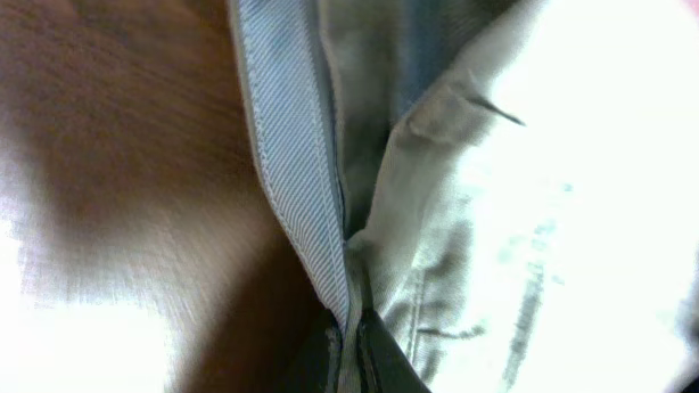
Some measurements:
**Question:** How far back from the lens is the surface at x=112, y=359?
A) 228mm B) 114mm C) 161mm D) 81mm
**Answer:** B

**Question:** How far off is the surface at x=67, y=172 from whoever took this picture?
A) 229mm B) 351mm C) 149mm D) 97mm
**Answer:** D

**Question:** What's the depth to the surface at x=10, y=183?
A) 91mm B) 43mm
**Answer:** A

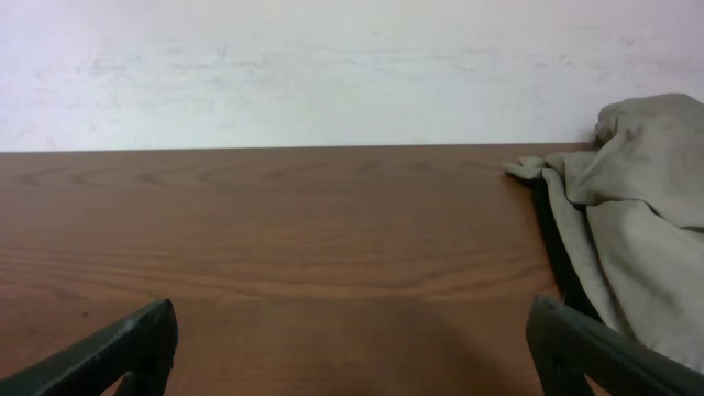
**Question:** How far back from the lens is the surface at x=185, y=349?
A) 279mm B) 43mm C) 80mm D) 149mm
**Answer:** A

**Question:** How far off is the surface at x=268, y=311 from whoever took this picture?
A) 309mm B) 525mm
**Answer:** A

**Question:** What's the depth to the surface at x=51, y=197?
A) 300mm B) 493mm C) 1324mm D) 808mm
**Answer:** B

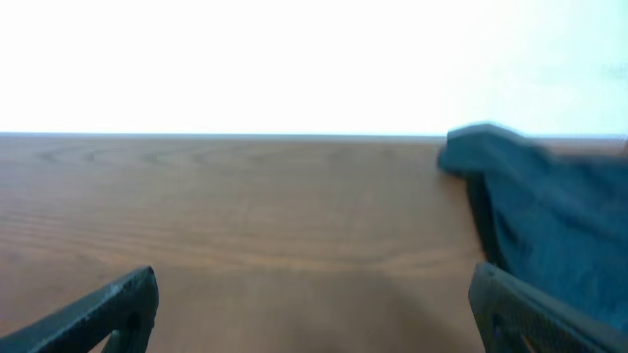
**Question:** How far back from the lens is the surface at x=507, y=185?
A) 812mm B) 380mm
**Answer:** B

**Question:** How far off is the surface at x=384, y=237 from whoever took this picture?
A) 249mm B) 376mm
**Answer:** B

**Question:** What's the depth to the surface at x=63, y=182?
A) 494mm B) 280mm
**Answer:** A

